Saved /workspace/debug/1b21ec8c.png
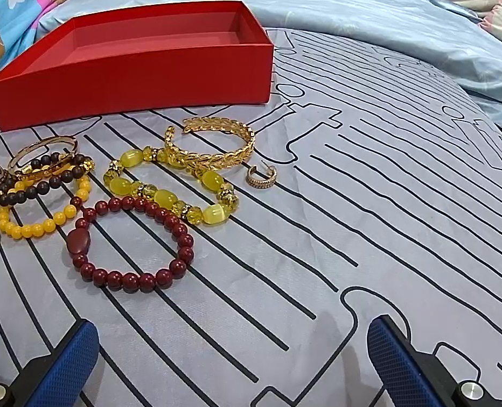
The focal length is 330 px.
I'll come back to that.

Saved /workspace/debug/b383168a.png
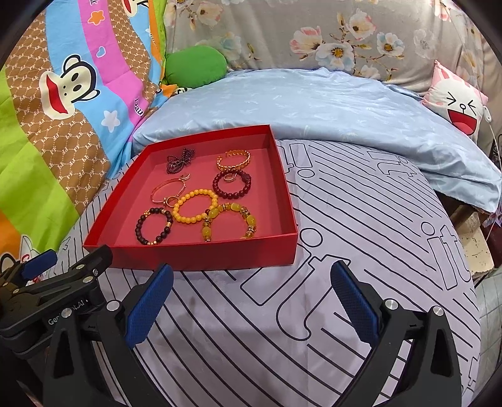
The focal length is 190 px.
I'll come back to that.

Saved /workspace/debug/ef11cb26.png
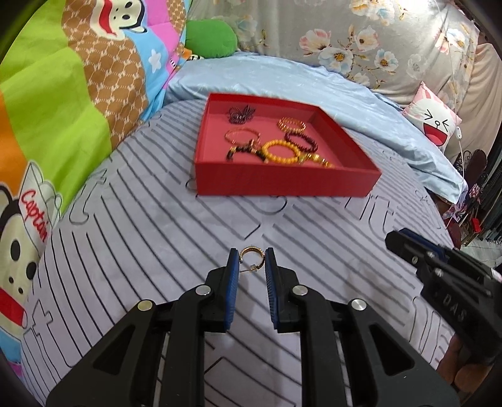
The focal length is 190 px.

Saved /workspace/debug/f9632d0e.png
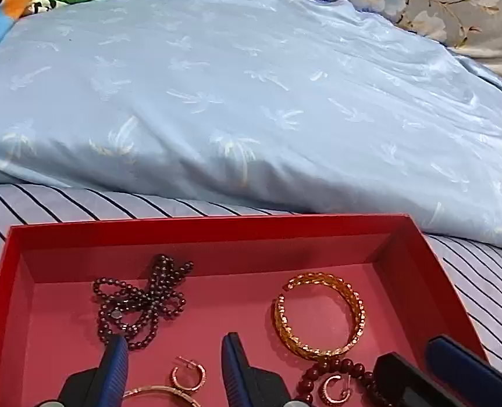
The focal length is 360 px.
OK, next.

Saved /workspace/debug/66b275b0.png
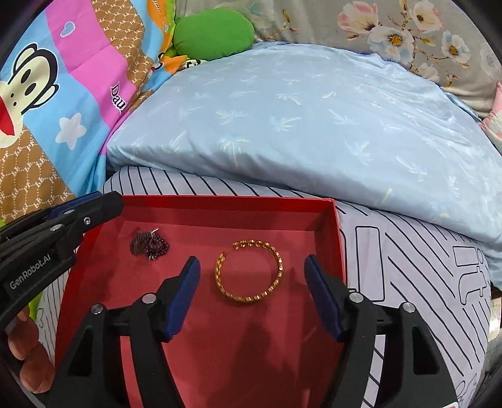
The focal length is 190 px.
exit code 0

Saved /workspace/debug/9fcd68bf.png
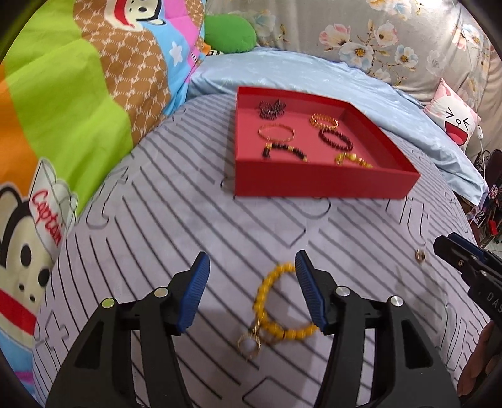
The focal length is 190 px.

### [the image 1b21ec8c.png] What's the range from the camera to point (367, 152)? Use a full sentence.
From where the picture was taken, point (367, 152) is about 22.1 centimetres away.

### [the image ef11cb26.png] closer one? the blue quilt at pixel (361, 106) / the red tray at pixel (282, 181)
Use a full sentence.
Weighing the blue quilt at pixel (361, 106) against the red tray at pixel (282, 181) for camera distance, the nearer is the red tray.

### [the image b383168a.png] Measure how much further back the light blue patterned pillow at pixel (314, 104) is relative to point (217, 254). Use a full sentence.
The camera's distance to the light blue patterned pillow at pixel (314, 104) is greater than its distance to point (217, 254) by 27.6 centimetres.

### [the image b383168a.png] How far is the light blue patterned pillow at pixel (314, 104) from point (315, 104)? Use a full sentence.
The real-world distance between the light blue patterned pillow at pixel (314, 104) and point (315, 104) is approximately 0.3 centimetres.

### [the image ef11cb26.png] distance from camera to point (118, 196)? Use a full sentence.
Relative to the camera, point (118, 196) sits at a depth of 19.3 centimetres.

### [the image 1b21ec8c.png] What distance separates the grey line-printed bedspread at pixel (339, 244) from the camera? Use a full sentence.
The photo places the grey line-printed bedspread at pixel (339, 244) at a depth of 16.4 centimetres.

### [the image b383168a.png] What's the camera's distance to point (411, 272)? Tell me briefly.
The depth of point (411, 272) is 15.0 centimetres.

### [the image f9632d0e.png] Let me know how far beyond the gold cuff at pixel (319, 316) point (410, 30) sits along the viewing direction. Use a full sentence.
Subtracting the depth of the gold cuff at pixel (319, 316) from that of point (410, 30) gives 72.3 centimetres.

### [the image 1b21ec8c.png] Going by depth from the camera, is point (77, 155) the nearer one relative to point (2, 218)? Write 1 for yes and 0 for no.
0

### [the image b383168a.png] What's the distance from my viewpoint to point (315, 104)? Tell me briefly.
The distance between the lens and point (315, 104) is 43.8 centimetres.

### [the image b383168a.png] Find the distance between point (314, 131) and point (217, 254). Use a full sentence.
A straight line from point (314, 131) to point (217, 254) would be 30.5 centimetres long.

